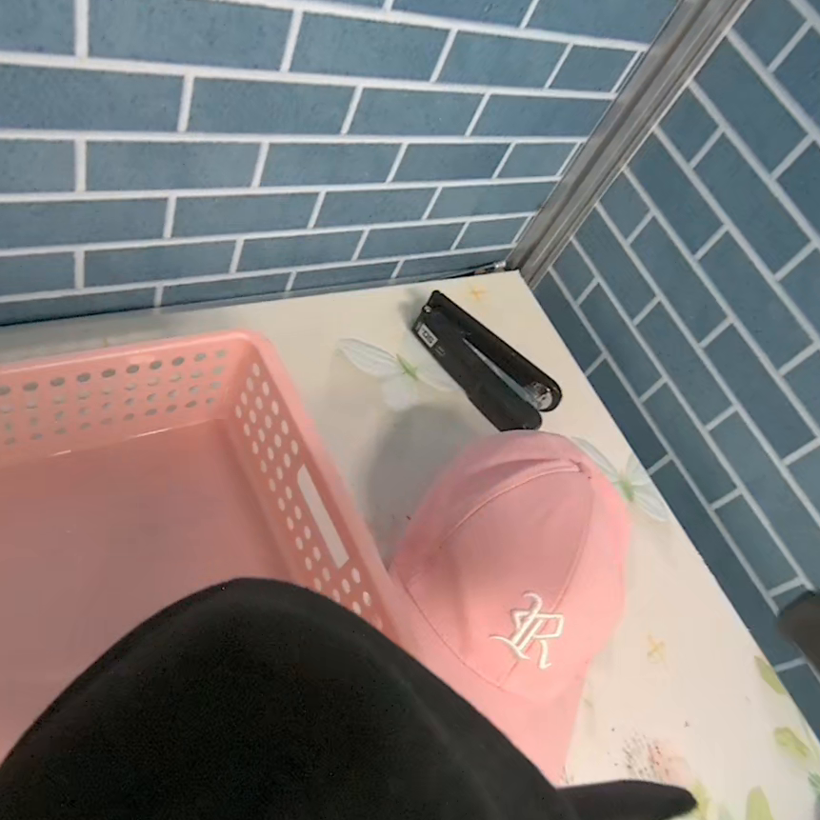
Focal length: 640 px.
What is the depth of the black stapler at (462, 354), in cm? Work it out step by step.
Real span ≈ 14.2 cm
Edges: (416, 317), (541, 417)
Span in pixels = sqrt((541 - 416)^2 + (417 - 317)^2) = 160 px
Distance = focal length * real span / span in pixels = 640 * 14.2 / 160 = 56.8 cm
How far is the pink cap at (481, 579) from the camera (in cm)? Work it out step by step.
Real span ≈ 15.5 cm
Edges: (395, 547), (614, 629)
Span in pixels = sqrt((614 - 395)^2 + (629 - 547)^2) = 234 px
Distance = focal length * real span / span in pixels = 640 * 15.5 / 234 = 42.4 cm
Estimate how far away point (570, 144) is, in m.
0.625
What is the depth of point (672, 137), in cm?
59.0
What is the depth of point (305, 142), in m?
0.471
